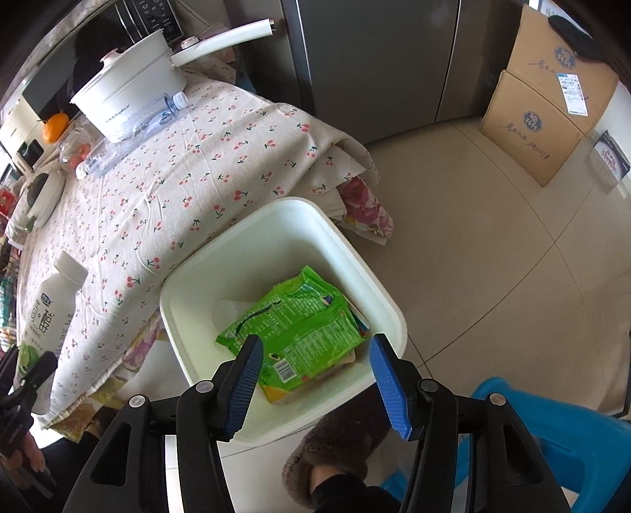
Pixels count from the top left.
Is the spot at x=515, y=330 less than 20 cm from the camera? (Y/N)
N.
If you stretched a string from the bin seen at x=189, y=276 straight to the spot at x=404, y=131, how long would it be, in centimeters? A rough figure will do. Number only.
66
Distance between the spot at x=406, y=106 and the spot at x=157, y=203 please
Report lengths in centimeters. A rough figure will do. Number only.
61
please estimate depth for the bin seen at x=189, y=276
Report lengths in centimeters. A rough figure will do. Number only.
27
